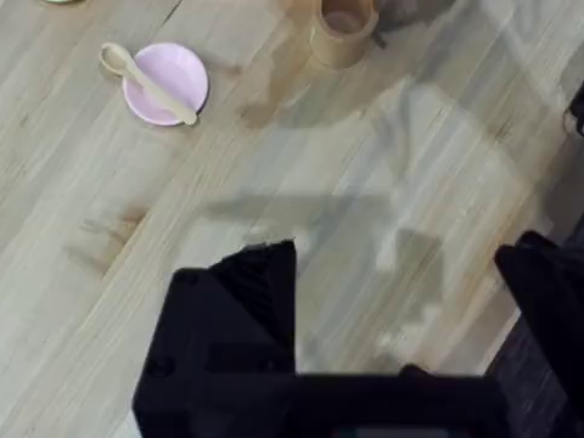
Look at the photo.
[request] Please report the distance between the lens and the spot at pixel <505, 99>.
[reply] 17.5 in
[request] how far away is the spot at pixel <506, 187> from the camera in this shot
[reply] 17.3 in
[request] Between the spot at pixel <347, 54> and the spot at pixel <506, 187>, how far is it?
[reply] 8.1 in
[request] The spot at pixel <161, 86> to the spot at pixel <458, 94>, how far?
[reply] 11.5 in
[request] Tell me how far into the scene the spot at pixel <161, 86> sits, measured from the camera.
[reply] 16.9 in
